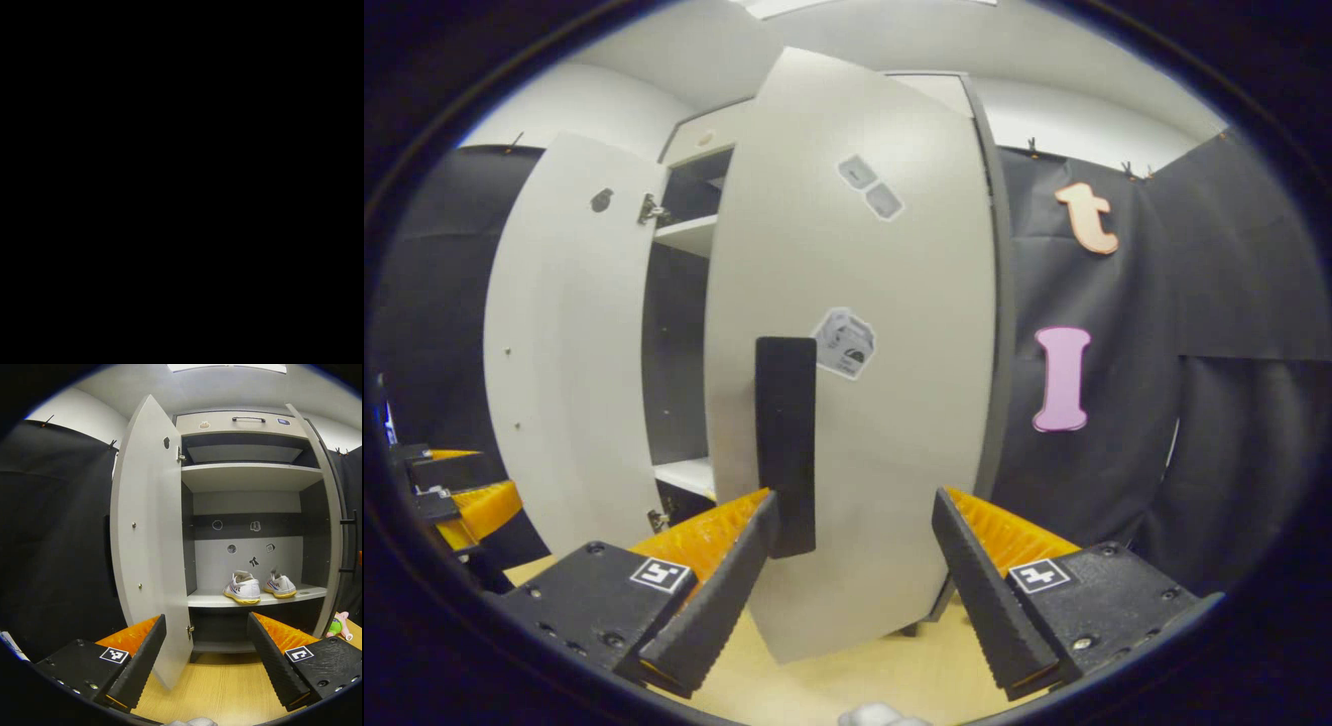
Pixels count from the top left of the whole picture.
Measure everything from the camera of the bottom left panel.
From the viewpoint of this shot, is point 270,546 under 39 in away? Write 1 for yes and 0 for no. 1
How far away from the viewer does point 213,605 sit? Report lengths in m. 0.426 m
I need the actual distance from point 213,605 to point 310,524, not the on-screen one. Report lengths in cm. 50.9 cm
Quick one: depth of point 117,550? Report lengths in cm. 18.3 cm
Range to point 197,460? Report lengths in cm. 59.8 cm
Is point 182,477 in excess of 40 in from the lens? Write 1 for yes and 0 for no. 0
